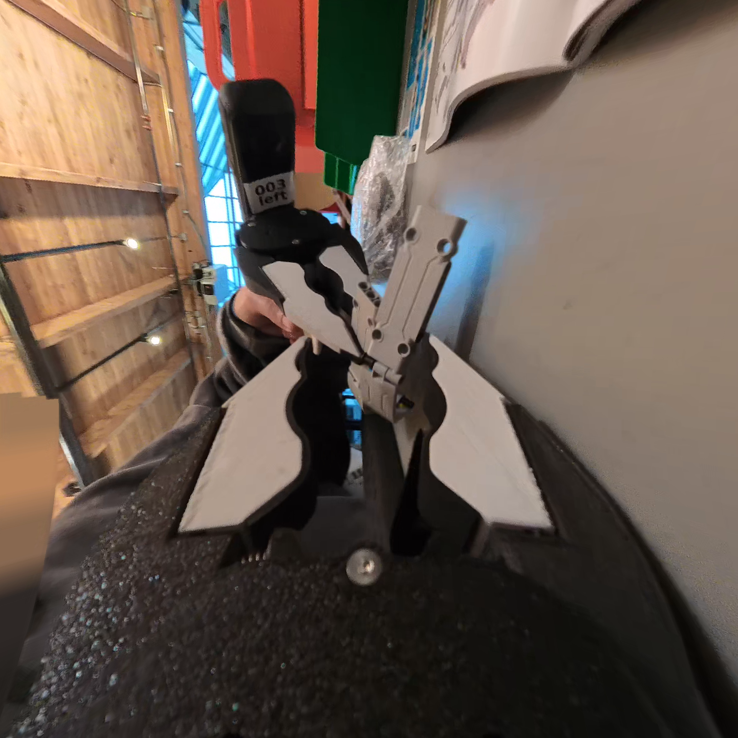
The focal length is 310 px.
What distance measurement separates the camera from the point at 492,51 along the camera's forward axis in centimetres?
9.9

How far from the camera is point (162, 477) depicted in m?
0.071

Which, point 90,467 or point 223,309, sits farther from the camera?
point 90,467

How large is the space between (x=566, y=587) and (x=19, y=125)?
4.446 meters

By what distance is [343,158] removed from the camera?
0.400 m

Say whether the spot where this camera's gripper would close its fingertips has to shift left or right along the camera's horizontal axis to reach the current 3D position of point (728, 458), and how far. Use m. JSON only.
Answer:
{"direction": "right", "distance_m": 0.058}

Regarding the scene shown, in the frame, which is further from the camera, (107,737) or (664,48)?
(664,48)

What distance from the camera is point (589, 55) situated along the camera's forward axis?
82 millimetres

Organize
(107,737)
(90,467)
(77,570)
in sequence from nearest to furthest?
(107,737) → (77,570) → (90,467)

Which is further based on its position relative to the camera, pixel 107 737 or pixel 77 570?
pixel 77 570

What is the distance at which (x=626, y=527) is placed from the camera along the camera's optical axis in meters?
0.065

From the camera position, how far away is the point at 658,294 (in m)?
0.062

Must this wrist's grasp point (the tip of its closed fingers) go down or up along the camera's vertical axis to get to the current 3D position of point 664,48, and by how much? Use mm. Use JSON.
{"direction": "up", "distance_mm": 50}

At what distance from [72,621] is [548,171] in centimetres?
15.3

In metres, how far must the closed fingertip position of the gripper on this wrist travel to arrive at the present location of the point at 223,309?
0.257

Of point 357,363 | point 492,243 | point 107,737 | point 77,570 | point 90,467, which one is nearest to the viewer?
point 107,737

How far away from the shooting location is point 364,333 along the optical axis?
0.176m

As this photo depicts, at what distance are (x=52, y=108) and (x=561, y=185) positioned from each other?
4.727m

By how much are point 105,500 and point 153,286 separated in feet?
16.036

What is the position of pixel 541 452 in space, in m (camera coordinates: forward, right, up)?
(0.077, 0.043, -0.021)

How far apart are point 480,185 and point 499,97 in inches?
1.29

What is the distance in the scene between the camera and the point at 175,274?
4513 mm

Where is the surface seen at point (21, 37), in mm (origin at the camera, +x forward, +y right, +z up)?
(2580, -2894, 2760)

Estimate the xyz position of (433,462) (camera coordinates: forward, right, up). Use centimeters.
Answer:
(7.4, 1.5, -2.2)

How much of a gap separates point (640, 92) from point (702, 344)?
0.191ft

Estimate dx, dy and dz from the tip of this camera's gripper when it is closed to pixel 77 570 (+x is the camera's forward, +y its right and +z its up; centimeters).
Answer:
(11.3, -24.9, -18.8)

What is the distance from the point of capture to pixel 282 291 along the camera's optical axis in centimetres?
20.7
